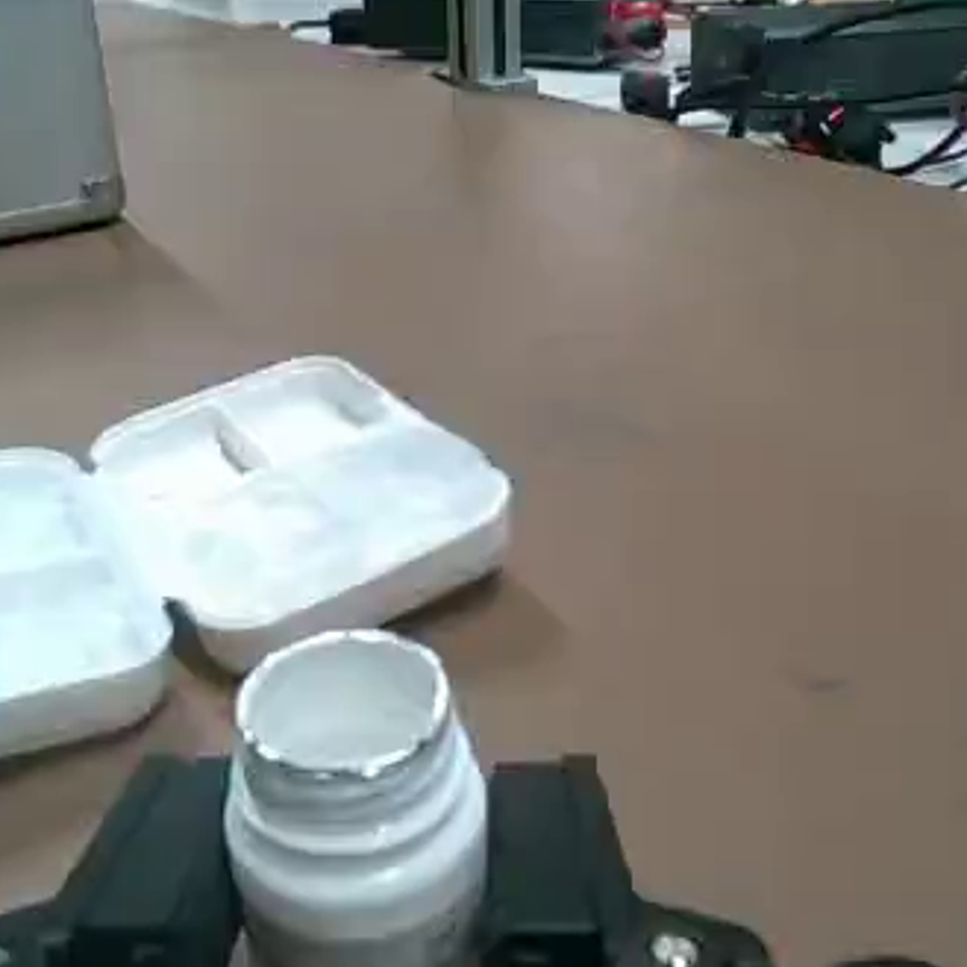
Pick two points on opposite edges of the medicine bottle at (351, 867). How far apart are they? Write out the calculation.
Physical span ≈ 2.8 cm
Edge pixels: (230, 867), (486, 867)
Span in the image = 486 - 230 = 256 px
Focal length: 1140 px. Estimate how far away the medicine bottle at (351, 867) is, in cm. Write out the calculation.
Depth = focal length × physical span / span in the image = 1140 × 2.8 / 256 = 12.5 cm
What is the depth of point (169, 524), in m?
0.26
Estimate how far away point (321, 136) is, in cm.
70.3
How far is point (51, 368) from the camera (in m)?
0.39
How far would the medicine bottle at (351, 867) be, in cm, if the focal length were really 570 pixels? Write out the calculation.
Depth = focal length × physical span / span in the image = 570 × 2.8 / 256 = 6.2 cm
